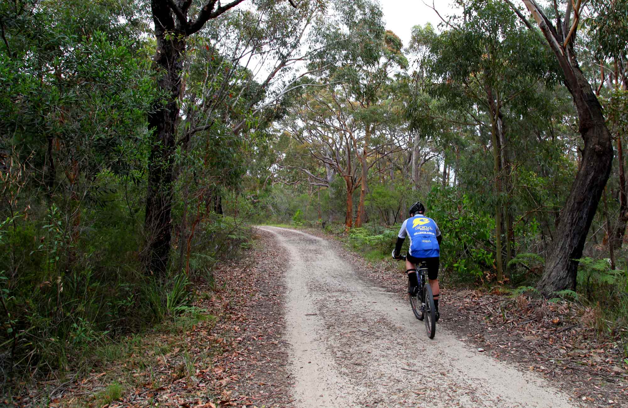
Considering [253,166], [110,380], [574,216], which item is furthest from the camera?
[253,166]

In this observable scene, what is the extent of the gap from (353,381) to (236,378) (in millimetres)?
1217

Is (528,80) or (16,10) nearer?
(16,10)

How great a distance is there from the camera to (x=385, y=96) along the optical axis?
70.2 feet

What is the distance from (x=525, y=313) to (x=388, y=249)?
26.9ft

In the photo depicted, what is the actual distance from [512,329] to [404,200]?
20428 millimetres

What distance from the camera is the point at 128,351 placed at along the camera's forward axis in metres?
4.61

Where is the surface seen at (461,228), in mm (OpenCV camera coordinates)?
(2919, 488, 7598)

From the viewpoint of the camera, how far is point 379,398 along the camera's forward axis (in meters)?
3.44

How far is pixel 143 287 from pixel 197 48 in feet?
20.6

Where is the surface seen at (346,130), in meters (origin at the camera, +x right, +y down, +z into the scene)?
(2.01, -4.57, 23.70)

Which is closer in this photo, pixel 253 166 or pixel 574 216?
pixel 574 216

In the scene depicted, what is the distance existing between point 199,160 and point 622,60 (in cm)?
1122

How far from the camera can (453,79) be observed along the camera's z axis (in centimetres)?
796

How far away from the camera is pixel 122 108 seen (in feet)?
15.8

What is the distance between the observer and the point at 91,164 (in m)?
4.72

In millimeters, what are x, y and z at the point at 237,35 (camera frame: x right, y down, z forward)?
(-2797, -6162, 14039)

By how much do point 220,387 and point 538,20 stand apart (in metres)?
7.29

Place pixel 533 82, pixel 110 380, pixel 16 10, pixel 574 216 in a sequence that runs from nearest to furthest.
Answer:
1. pixel 110 380
2. pixel 16 10
3. pixel 574 216
4. pixel 533 82

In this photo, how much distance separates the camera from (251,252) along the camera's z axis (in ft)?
46.8

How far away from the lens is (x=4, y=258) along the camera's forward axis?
4.15m

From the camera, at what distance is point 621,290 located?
5543mm
